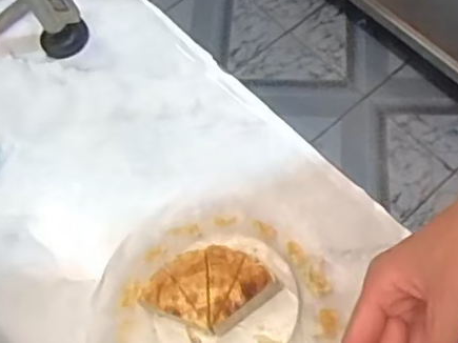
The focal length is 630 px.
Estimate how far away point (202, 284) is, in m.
0.557
